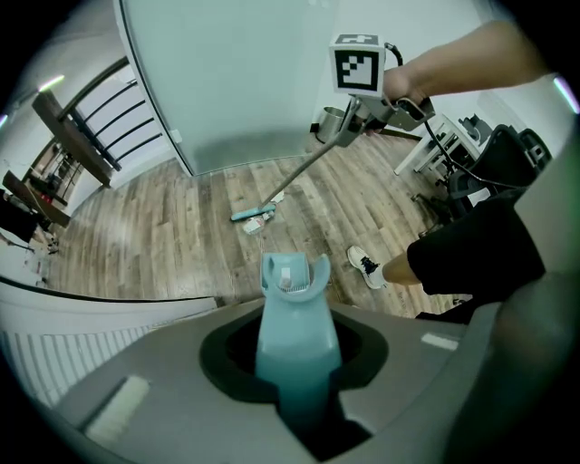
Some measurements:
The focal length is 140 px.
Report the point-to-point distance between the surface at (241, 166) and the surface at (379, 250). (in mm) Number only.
1137
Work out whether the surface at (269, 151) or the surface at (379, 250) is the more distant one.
surface at (269, 151)
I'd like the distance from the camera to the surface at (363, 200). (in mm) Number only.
923
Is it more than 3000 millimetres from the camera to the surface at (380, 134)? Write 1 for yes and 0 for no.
0
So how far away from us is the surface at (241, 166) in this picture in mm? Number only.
939
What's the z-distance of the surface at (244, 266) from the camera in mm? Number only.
683
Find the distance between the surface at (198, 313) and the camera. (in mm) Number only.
421
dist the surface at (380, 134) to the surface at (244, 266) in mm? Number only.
2276
